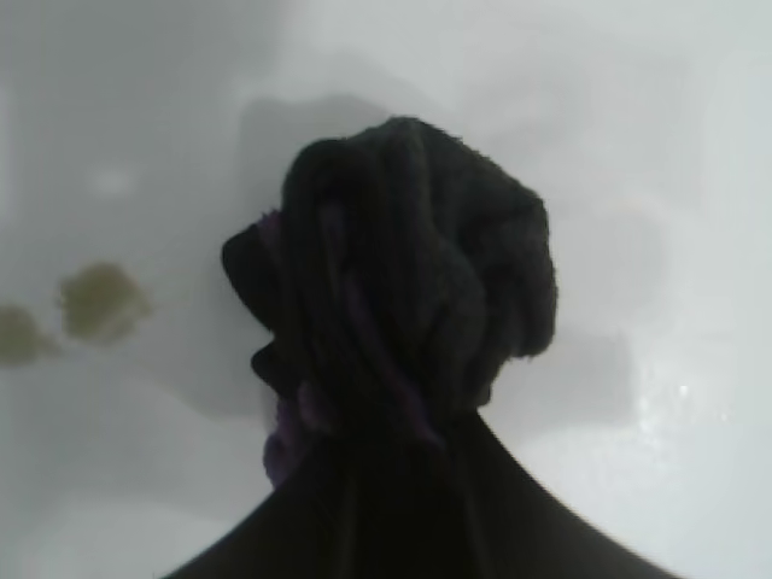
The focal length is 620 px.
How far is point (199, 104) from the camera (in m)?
0.140
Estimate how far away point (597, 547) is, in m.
0.068
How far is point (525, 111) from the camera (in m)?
0.144
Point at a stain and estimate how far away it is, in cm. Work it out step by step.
Position in the image: (103, 304)
Endpoints: (64, 325), (138, 284)
Size in pixels = √((138 - 64)² + (325 - 284)²) = 85 px
Actual size ≈ 2.0 cm
Distance from the camera = focal length · actual size / size in pixels = 620 · 2.0 / 85 = 14.6 cm
